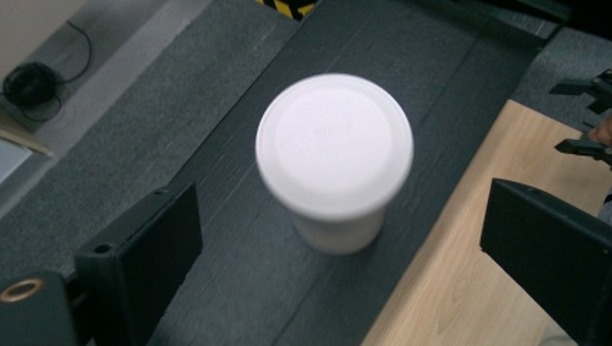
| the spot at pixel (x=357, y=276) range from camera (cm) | 55.6 |
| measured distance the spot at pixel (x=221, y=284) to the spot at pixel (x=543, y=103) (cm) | 152.6 |
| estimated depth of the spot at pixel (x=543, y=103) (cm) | 136.5 |
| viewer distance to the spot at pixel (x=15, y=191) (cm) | 152.8 |
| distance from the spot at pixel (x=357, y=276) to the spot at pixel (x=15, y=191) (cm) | 180.8 |
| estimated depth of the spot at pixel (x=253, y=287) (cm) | 56.3 |
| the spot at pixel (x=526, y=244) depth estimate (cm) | 8.4 |
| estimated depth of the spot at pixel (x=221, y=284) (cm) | 57.0 |
